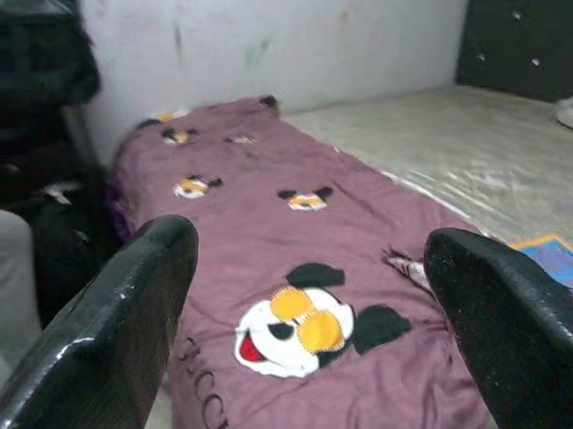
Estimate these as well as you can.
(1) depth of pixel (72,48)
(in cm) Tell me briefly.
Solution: Depth: 92.8 centimetres.
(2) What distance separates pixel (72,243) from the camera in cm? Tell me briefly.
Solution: That's 95.1 centimetres.
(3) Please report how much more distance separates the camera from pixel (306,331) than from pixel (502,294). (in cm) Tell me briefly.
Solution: Pixel (306,331) sits 46.2 centimetres further back.
